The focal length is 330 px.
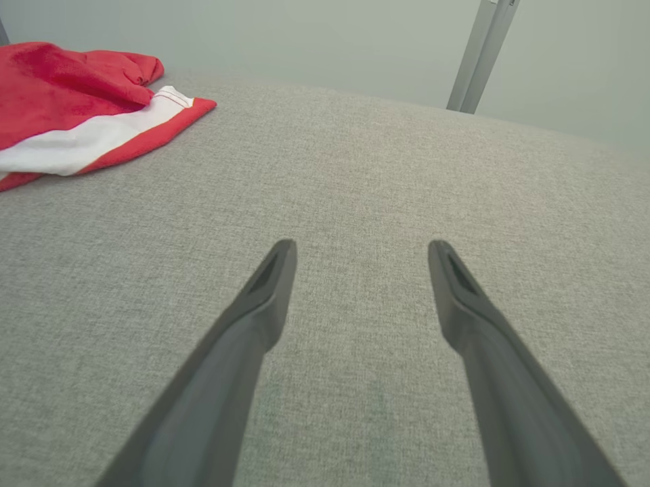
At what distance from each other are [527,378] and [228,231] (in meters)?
0.177

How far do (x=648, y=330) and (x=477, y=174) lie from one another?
0.157 m

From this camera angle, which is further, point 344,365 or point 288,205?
point 288,205

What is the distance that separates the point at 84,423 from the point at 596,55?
891 mm

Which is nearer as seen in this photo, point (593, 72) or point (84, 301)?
point (84, 301)

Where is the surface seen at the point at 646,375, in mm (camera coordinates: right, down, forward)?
(172, 72, 159)

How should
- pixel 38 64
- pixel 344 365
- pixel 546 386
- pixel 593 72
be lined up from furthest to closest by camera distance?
pixel 593 72
pixel 38 64
pixel 344 365
pixel 546 386

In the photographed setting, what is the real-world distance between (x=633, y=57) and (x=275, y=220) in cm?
81.7

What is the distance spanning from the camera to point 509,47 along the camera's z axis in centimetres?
60.0

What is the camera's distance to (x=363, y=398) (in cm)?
14.8

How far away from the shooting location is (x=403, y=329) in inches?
6.66

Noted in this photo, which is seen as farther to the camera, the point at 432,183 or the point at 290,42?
the point at 290,42

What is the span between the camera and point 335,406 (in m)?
0.146

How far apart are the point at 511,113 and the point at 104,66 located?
2.406ft

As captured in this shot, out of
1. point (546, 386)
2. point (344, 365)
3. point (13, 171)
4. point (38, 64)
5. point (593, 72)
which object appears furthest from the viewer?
point (593, 72)

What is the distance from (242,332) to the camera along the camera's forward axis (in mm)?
75

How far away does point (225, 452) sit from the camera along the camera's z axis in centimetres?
6.4

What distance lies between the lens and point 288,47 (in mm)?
652

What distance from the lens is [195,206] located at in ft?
0.710

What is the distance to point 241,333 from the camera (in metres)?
0.075

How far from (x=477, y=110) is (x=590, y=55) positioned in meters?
0.230

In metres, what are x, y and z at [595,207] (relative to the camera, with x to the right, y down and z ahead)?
(0.225, -0.030, 0.253)

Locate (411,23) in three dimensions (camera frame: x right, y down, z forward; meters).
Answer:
(0.162, -0.417, 0.592)
